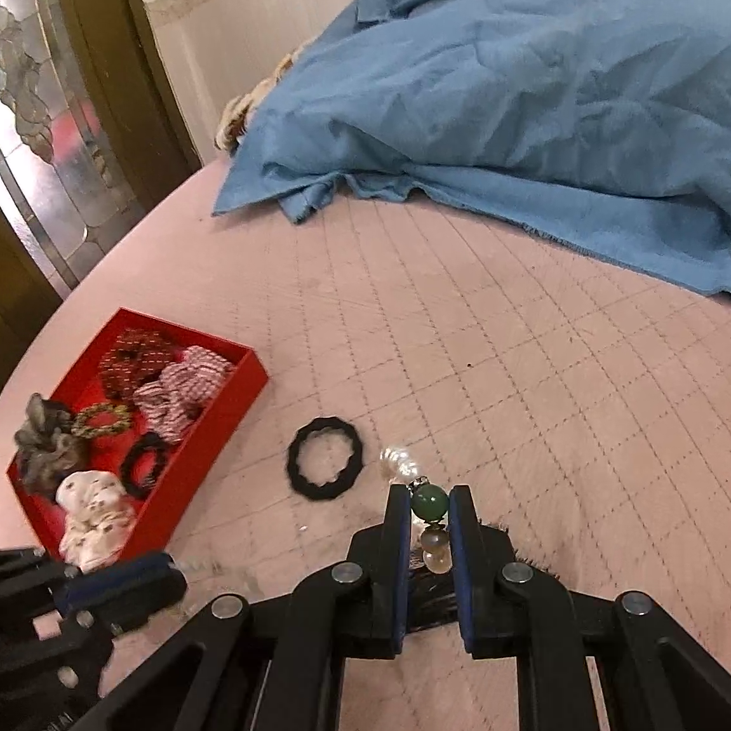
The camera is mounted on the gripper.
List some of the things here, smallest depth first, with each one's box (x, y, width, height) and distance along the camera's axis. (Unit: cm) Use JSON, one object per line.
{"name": "red box", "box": [7, 309, 261, 251], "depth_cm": 23.2}
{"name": "black hair tie", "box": [286, 417, 77, 83], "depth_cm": 23.6}
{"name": "black hair tie", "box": [119, 431, 50, 69], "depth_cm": 25.2}
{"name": "pink checkered scrunchie", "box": [133, 345, 99, 100], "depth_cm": 25.8}
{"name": "dark red scrunchie", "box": [98, 329, 77, 74], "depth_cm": 28.9}

